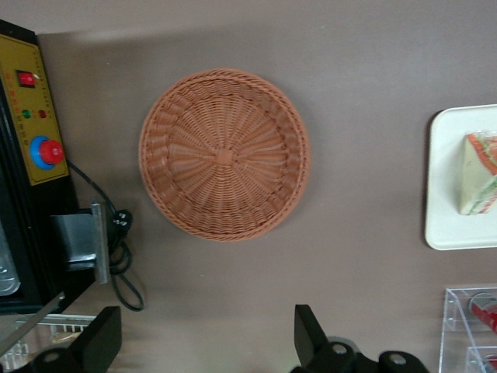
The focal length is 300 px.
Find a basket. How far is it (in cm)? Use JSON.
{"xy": [225, 158], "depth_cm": 54.8}
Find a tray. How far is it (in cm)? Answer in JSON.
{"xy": [449, 229], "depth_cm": 56.7}
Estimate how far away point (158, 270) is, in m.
0.63
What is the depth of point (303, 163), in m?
0.50
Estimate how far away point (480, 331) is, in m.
0.61
